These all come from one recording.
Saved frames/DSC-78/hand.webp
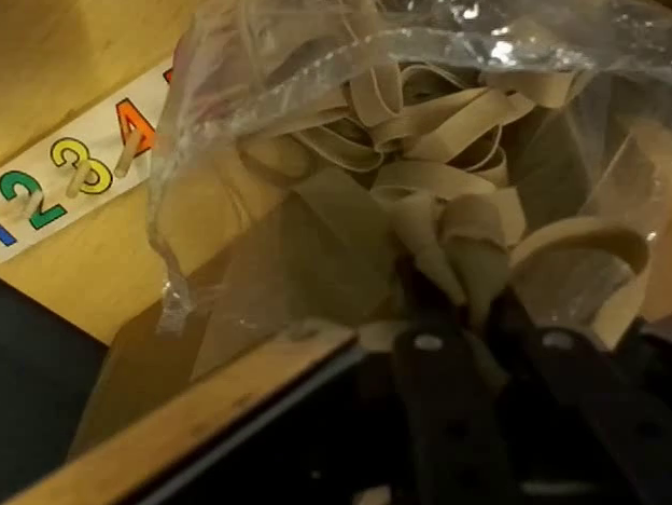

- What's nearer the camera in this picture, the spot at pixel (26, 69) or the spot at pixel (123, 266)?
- the spot at pixel (26, 69)
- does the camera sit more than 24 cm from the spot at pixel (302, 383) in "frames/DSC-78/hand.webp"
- no
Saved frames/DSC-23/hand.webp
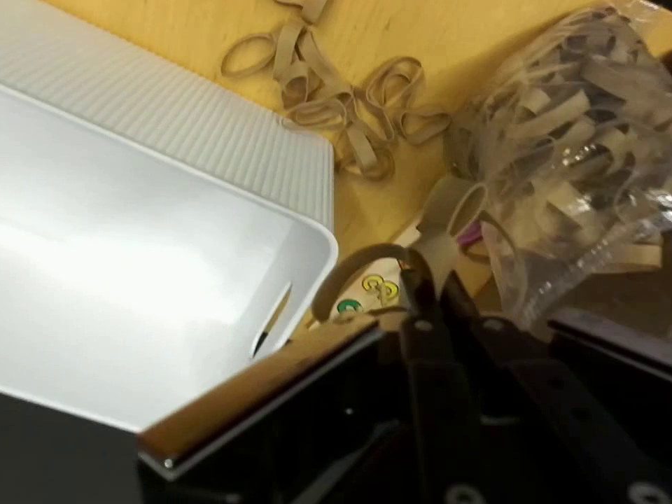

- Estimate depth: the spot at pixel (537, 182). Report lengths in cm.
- approx. 27.7 cm
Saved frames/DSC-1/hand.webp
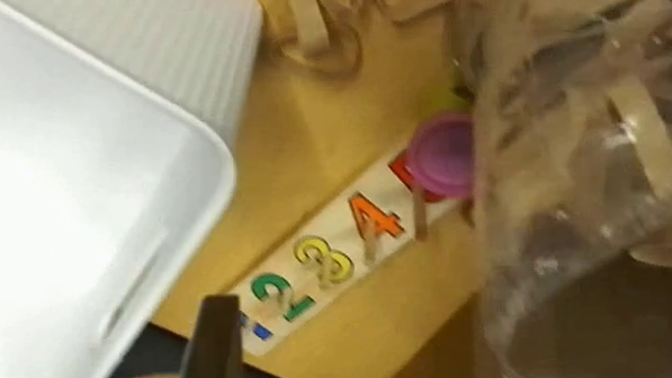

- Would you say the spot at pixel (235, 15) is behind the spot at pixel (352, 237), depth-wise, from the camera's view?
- no
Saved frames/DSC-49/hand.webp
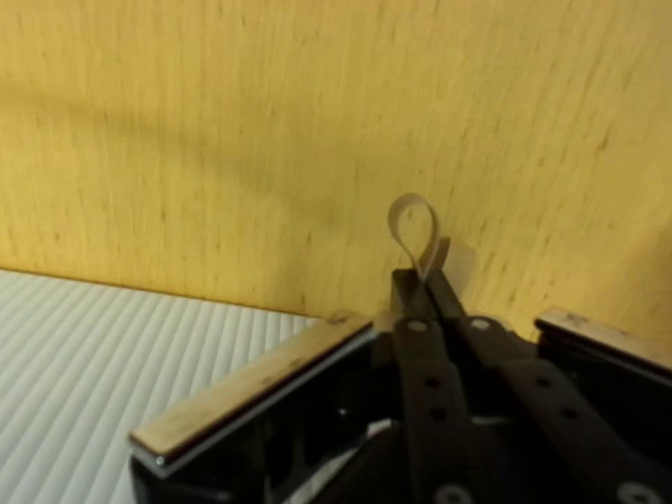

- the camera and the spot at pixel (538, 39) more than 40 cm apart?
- no
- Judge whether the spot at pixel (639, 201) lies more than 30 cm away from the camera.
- no
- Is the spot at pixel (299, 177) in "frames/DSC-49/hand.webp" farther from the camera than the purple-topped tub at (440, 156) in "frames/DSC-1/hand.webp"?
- no
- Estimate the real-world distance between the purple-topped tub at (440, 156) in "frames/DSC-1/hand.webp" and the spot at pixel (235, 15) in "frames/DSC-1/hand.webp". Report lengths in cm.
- approx. 12.8 cm
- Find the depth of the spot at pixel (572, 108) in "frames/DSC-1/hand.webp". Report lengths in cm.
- approx. 25.5 cm
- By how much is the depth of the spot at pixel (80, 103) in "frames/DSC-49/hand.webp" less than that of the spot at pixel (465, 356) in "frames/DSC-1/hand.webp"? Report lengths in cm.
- 31.3 cm
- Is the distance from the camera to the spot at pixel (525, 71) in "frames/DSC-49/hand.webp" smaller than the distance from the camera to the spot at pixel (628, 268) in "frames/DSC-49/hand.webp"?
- yes
